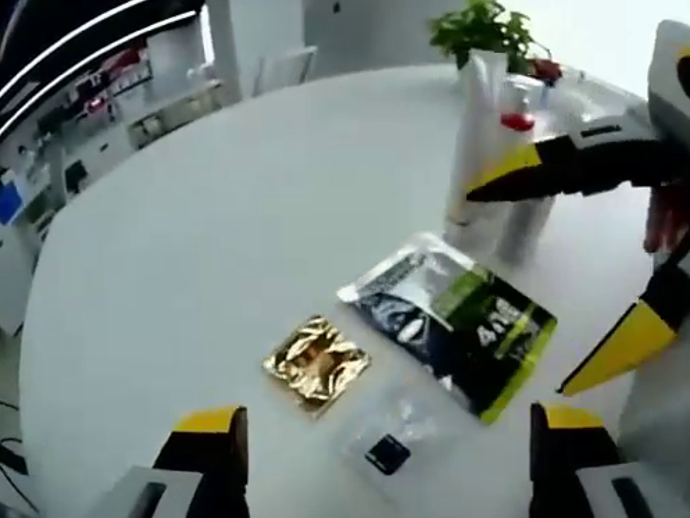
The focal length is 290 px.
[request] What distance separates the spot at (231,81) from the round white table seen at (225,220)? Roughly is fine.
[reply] 2516 mm.
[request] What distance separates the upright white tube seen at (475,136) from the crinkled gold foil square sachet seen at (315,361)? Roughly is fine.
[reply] 210 mm.
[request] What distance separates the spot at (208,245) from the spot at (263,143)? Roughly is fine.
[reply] 298 mm.
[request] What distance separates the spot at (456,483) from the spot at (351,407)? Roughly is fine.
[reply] 89 mm.
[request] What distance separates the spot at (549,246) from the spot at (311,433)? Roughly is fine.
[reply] 301 mm.
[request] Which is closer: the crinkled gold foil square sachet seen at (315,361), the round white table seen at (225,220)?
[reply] The crinkled gold foil square sachet.
